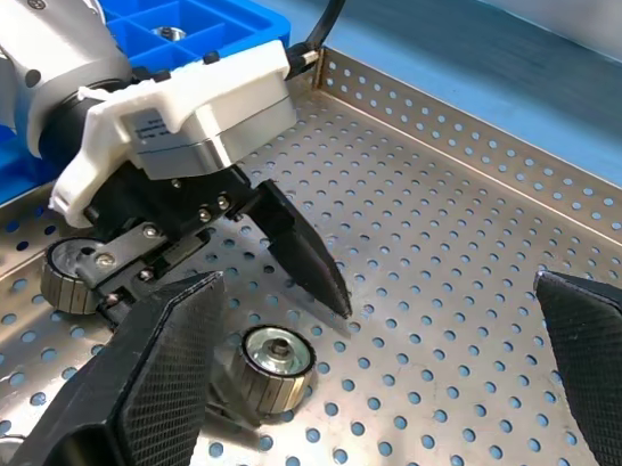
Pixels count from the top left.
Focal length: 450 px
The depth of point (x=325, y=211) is 29.7cm.
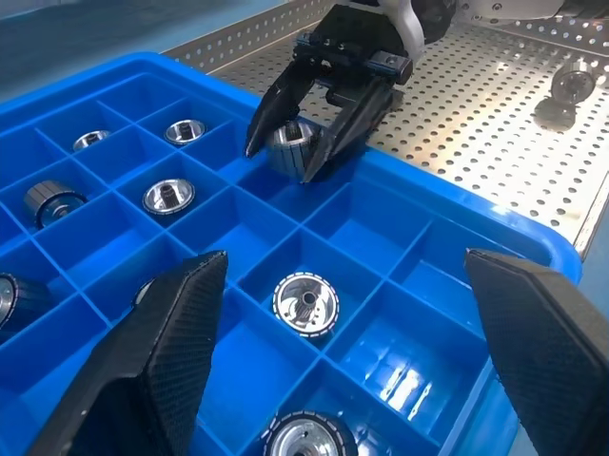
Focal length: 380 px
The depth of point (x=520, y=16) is 22.3cm.
